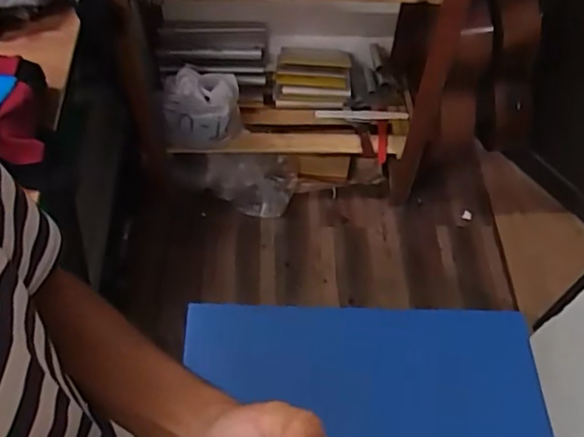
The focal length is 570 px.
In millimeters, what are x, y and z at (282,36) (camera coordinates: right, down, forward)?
(-30, -552, 1737)

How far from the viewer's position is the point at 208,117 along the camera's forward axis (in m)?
1.556

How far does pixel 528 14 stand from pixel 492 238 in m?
0.718

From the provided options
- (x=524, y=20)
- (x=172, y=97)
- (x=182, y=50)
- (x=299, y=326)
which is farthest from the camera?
(x=182, y=50)

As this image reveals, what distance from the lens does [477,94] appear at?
61.93 inches

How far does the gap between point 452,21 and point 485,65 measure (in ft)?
0.466

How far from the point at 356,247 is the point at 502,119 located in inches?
22.92

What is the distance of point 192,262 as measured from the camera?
1.787 meters

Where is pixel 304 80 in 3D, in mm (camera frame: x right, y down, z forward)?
(36, -411, 1702)

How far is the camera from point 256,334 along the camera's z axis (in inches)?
32.72

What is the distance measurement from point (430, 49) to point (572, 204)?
74.3 cm

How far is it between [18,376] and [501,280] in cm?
172.4

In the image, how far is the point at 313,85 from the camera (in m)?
1.705

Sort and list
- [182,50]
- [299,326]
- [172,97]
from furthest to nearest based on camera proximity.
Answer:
[182,50] → [172,97] → [299,326]

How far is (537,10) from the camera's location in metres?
1.400

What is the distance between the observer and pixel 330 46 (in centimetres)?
177.0

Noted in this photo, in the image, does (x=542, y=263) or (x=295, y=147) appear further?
(x=542, y=263)

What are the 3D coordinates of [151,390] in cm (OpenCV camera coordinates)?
(-9.6, 11.7, 39.0)

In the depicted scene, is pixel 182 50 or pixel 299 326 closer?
pixel 299 326

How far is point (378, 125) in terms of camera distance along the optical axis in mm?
1770

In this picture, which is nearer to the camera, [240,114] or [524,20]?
[524,20]

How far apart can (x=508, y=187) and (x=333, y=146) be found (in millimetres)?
734

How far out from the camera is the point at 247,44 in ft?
5.667
